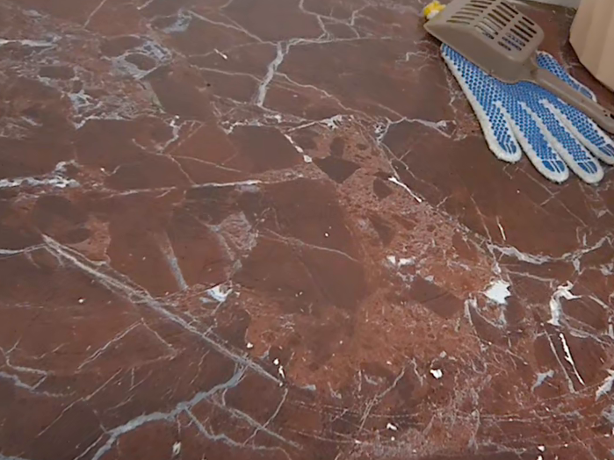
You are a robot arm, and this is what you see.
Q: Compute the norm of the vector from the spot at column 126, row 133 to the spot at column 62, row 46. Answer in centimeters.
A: My estimate is 8.7 centimeters.
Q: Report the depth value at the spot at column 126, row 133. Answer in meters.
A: Roughly 0.375 meters from the viewpoint.
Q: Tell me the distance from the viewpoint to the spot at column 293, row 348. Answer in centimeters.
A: Approximately 30.7 centimeters.
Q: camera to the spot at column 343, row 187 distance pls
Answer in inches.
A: About 15.4 inches.
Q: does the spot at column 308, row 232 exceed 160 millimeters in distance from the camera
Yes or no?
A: Yes.
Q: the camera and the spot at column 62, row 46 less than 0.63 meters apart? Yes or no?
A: Yes.
